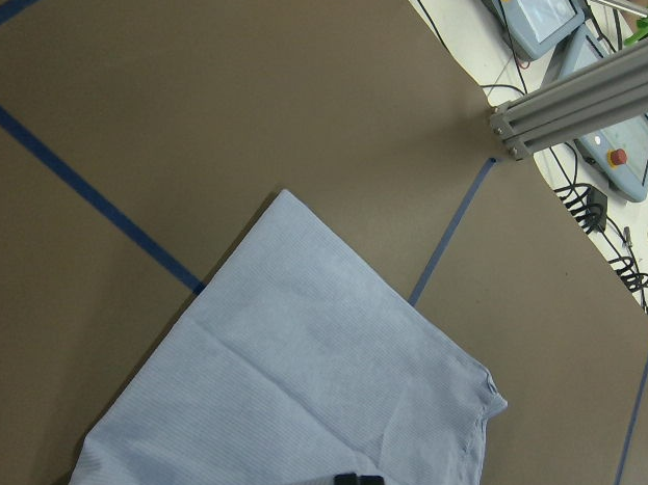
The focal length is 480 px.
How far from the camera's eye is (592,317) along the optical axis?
25.30 inches

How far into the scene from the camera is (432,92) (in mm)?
545

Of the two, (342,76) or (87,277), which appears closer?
(87,277)

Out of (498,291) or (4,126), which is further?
(498,291)

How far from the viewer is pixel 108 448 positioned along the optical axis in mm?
317

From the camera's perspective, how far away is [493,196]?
0.573 meters

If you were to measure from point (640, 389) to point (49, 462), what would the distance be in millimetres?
725

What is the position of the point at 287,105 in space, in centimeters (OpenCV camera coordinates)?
(-3.3, -12.5, 44.0)

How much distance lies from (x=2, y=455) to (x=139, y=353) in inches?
3.78

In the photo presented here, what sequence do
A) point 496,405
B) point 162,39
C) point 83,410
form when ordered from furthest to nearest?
point 496,405
point 162,39
point 83,410

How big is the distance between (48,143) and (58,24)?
0.300ft

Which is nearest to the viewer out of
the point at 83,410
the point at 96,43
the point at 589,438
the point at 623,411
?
the point at 83,410

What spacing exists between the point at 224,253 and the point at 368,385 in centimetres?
17.5

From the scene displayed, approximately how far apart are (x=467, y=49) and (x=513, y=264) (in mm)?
379

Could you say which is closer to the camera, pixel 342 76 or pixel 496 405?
pixel 342 76

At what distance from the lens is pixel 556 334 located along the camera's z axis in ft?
1.954

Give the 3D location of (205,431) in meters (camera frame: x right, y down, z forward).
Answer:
(-0.086, 0.137, 0.351)

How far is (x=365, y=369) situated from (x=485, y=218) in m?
0.241

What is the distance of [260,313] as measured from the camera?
387 millimetres

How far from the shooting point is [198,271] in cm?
37.0

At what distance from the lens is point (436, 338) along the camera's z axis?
1.589 ft

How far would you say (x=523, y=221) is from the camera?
596 millimetres

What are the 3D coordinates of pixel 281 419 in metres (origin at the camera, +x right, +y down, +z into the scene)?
(-0.034, 0.139, 0.380)
